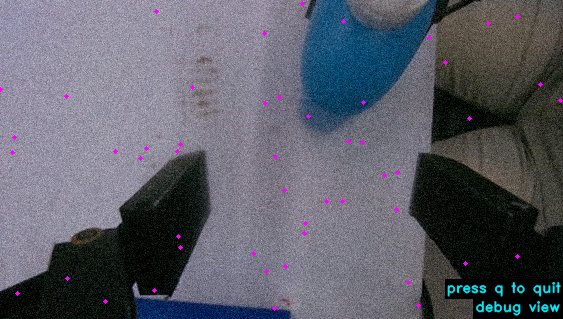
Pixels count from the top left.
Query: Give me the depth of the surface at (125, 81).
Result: 30.6 cm
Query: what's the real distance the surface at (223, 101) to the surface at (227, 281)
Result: 19.4 cm
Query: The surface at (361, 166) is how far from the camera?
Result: 29.9 cm
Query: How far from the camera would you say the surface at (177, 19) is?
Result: 29.9 cm
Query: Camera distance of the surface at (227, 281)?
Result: 31.3 cm
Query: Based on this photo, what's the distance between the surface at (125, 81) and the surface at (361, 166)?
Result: 26.7 cm
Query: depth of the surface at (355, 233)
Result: 30.3 cm
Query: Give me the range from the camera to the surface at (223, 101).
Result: 30.2 cm
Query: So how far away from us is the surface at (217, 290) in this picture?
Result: 31.4 cm
